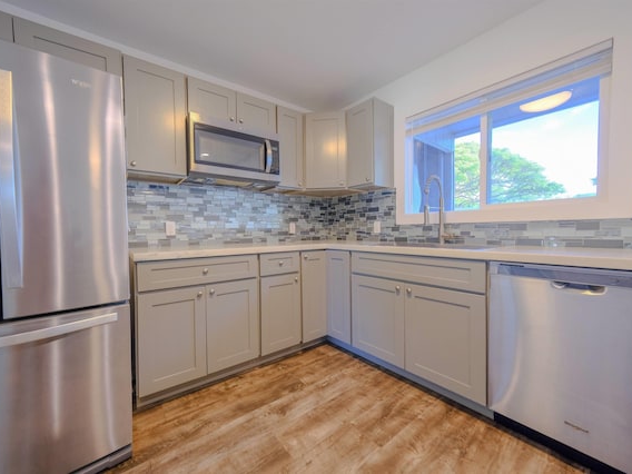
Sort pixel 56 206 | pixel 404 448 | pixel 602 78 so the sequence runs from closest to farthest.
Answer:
pixel 56 206 < pixel 404 448 < pixel 602 78

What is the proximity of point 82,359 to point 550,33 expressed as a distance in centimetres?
301

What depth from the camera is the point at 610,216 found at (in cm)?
154

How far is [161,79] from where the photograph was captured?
6.16ft

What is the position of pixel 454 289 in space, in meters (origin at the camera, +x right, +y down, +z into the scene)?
(0.78, 0.30, 1.61)

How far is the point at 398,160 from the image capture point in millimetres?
2616

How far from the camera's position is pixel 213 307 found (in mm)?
1812

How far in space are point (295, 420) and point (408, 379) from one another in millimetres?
854

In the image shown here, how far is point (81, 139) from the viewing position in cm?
109

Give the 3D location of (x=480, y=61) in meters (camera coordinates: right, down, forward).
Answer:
(1.18, -1.27, 2.05)

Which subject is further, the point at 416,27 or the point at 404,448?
the point at 416,27

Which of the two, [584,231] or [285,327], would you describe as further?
[285,327]

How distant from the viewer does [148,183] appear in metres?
2.07

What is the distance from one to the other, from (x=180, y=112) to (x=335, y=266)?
1.68 metres

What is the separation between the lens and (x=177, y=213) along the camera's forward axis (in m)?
2.20

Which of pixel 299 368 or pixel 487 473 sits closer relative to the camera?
pixel 487 473

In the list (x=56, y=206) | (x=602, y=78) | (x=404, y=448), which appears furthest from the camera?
(x=602, y=78)

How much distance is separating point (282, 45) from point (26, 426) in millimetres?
2502

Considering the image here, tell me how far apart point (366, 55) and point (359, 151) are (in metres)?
0.75

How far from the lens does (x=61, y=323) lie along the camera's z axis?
3.39ft

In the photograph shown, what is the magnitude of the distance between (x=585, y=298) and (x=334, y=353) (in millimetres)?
1676

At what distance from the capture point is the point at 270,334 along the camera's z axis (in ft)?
6.92

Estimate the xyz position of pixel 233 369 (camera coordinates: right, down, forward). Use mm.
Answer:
(-598, 951, 1951)
